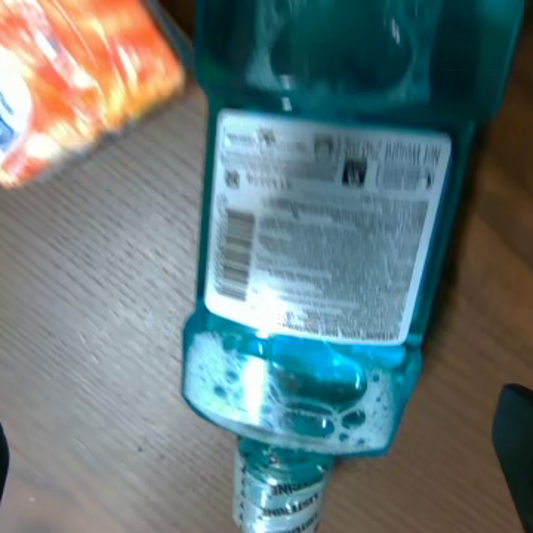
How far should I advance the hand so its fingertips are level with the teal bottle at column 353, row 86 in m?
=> 0.047 meters
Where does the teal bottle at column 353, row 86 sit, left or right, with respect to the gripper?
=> right
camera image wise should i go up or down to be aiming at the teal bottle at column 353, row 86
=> up
